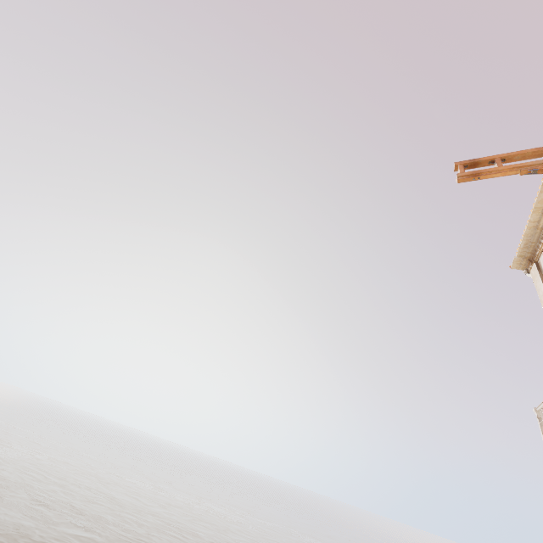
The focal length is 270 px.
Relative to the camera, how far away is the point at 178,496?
73.0 m

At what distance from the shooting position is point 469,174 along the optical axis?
28.9 feet

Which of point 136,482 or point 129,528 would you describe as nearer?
point 129,528

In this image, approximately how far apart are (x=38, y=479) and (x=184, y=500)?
38858mm

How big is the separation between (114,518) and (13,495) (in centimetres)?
1382

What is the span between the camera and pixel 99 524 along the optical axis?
36562 millimetres

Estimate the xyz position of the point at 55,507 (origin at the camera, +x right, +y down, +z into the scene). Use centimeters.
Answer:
(-2948, 3226, 3706)

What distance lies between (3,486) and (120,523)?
16.9 m

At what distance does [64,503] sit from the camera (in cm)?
3966

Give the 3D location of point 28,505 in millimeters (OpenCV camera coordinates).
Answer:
(-31196, 29998, 34844)

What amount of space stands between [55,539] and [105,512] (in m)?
15.8

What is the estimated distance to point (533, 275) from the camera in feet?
37.5

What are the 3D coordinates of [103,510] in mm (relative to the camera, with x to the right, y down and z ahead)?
(-26327, 37524, 42656)

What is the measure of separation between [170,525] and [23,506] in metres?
23.3

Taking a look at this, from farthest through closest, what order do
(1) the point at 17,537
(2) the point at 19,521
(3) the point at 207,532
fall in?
(3) the point at 207,532 > (2) the point at 19,521 > (1) the point at 17,537

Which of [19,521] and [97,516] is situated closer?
[19,521]

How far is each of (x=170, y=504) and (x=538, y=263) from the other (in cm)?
8043

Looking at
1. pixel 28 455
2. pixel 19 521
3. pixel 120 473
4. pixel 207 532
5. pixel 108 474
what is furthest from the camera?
pixel 120 473

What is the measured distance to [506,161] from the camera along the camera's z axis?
8.85 metres

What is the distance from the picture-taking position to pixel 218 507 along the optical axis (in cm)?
7706

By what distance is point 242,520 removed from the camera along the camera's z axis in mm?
71188

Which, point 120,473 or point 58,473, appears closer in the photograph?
point 58,473

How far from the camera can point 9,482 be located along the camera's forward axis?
4050cm
